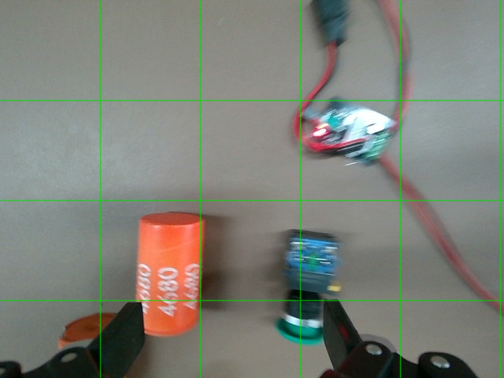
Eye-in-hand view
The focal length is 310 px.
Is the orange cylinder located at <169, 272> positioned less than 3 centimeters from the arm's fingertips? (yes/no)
no

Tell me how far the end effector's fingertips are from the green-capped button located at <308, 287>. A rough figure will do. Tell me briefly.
Around 8 centimeters to the green-capped button located at <308, 287>.

